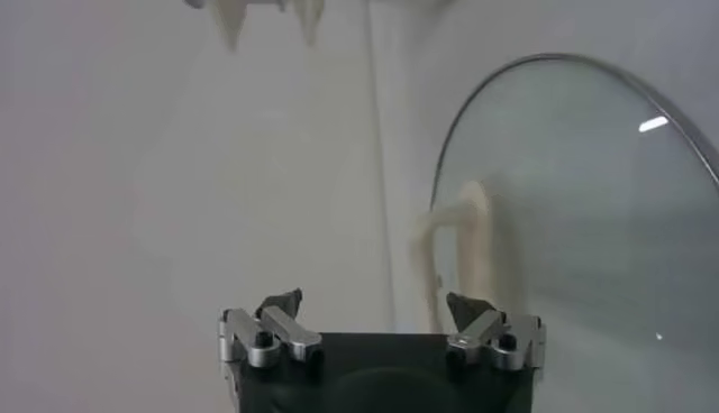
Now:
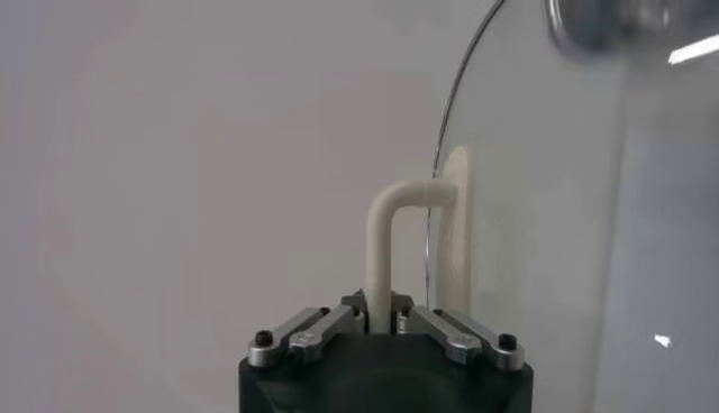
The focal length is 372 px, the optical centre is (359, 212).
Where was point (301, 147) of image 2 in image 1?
[48, 122]
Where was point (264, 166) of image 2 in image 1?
[6, 147]
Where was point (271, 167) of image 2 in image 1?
[15, 147]
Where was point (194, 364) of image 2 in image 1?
out of view
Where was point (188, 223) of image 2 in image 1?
out of view
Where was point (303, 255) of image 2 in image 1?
[70, 230]
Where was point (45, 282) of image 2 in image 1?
out of view
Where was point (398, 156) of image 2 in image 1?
[155, 117]
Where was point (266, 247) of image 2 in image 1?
[24, 230]
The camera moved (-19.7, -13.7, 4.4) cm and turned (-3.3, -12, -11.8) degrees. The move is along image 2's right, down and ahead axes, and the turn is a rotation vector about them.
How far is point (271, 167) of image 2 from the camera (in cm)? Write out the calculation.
In image 1: (15, 147)
Lens distortion: small
Corrected for the turn = (15, 147) rotated by (3.3, 12, 11.8) degrees = (152, 83)
Parallax in x = 152 - 271 = -119 px
Pixels from centre = 152 - 359 = -207 px
Depth = (focal length * move right - pixels from centre * move ahead) / parallax = (372 * (-19.7) - (-207) * 4.4) / (-119) = (-7328.4 - (-910.8)) / (-119) = -6417.6 / (-119) = 53.9 cm
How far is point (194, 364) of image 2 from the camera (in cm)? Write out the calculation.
In image 1: out of view, so can't triangulate
Depth by eye ≈ 52.6 cm
